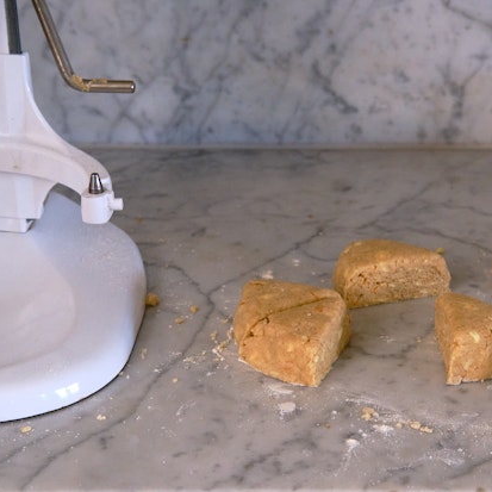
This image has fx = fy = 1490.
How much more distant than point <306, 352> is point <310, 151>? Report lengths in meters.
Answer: ~0.46 metres
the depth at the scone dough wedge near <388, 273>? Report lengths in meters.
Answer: ~1.23 metres
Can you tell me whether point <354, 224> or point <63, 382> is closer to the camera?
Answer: Point <63, 382>
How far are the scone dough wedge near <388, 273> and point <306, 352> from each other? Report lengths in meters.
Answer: ~0.15 metres
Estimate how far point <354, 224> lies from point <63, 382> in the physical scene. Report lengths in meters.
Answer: ~0.39 metres
